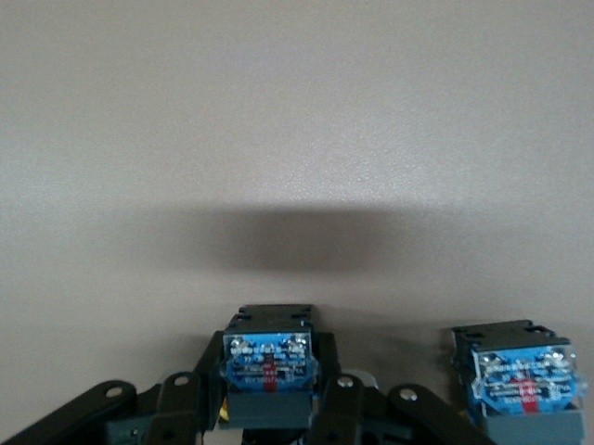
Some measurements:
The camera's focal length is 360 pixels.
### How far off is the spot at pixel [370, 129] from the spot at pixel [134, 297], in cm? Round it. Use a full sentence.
The vector from the spot at pixel [134, 297] to the spot at pixel [370, 129] has a length of 14 cm.

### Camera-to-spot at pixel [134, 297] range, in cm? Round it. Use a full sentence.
The spot at pixel [134, 297] lies at roughly 17 cm from the camera.

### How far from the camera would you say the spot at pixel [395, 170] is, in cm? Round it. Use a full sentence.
The estimated depth of the spot at pixel [395, 170] from the camera is 16 cm.

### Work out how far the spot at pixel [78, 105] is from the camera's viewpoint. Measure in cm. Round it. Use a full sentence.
Along the camera's viewing axis, the spot at pixel [78, 105] is 17 cm out.

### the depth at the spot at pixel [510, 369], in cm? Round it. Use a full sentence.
In camera coordinates, the spot at pixel [510, 369] has a depth of 13 cm.

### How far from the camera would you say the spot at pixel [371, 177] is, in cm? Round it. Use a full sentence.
The camera's distance to the spot at pixel [371, 177] comes out to 16 cm.

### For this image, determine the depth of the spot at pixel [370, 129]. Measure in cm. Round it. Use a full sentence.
The image puts the spot at pixel [370, 129] at a depth of 16 cm.

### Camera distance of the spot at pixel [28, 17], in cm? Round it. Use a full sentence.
Seen from the camera, the spot at pixel [28, 17] lies at a depth of 17 cm.

